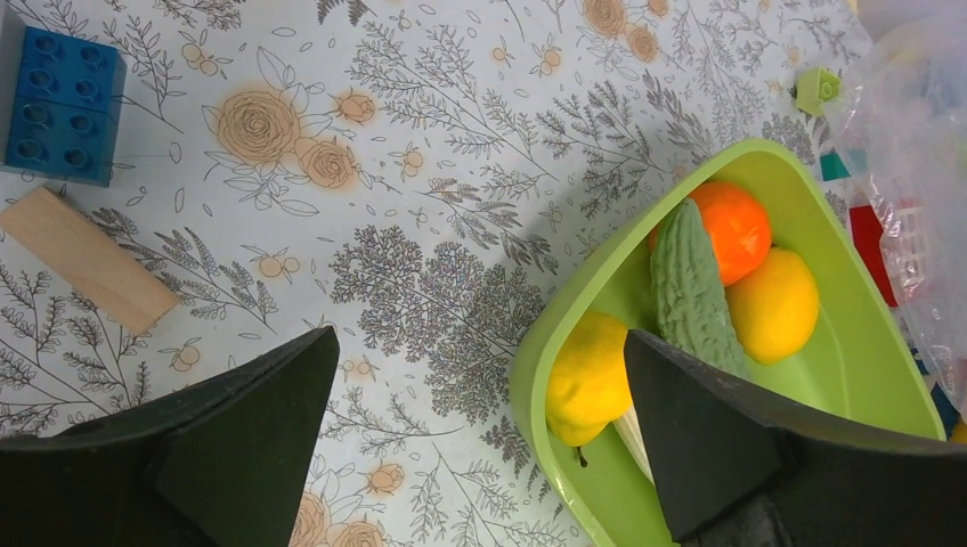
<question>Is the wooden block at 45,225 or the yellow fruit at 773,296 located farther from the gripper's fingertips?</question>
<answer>yellow fruit</answer>
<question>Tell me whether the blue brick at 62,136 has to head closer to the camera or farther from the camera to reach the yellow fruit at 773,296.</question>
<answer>farther</answer>
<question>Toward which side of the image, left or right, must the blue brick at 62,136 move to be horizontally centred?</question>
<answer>right</answer>
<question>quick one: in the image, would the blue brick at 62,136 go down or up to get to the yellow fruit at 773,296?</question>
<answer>down</answer>
